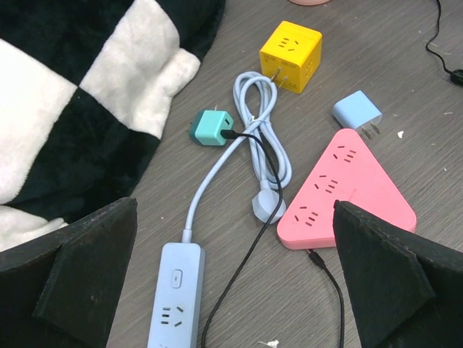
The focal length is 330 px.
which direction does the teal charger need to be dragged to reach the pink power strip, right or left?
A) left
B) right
B
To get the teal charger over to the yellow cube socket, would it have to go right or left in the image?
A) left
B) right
B
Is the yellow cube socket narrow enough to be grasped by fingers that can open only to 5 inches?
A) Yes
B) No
A
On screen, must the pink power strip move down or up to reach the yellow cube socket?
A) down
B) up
B
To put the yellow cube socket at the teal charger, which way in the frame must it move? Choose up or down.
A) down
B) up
A
